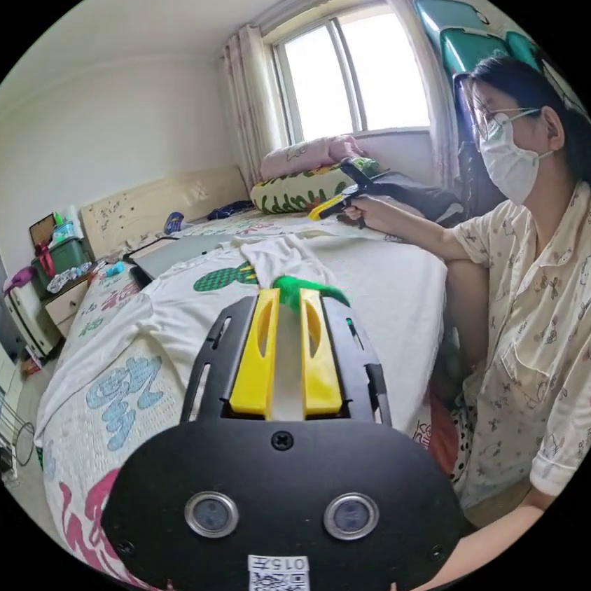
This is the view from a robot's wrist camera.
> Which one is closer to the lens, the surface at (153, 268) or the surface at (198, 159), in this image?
The surface at (153, 268)
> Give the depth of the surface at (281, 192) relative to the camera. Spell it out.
Two hundred twenty-six centimetres
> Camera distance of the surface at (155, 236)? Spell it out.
Two hundred seventy-five centimetres
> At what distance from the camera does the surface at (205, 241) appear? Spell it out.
One hundred seventy-eight centimetres
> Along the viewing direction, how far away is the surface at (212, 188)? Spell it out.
Three hundred sixty-seven centimetres
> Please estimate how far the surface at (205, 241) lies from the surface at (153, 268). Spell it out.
Sixty centimetres
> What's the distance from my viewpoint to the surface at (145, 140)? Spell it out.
Two hundred thirty-five centimetres
